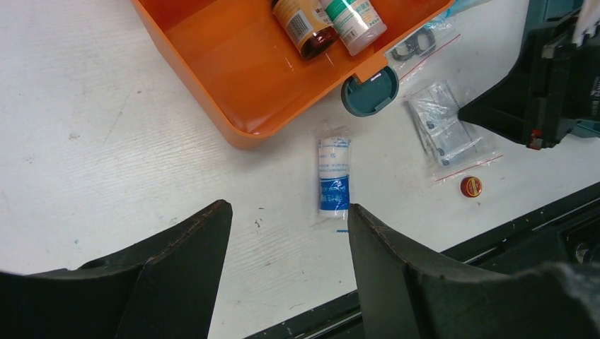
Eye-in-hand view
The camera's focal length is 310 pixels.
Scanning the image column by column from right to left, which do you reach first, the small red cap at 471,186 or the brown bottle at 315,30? the small red cap
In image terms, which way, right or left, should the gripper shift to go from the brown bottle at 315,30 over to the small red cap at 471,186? right
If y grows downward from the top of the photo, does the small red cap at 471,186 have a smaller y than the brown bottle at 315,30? no
